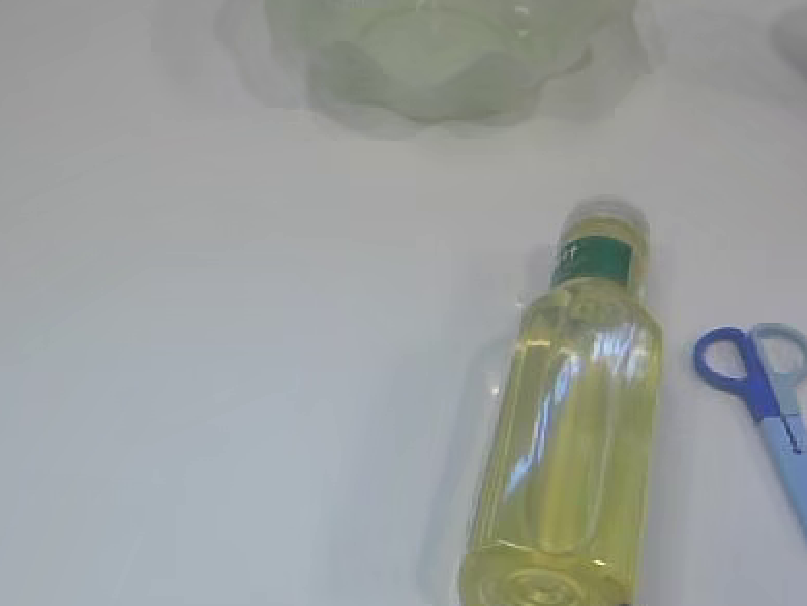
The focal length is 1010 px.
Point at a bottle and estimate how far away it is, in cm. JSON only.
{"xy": [551, 559], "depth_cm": 34.4}
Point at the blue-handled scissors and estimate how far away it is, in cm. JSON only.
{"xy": [768, 389], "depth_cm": 45.1}
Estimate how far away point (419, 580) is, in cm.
39.6
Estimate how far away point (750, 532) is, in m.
0.41
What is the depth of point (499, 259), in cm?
50.7
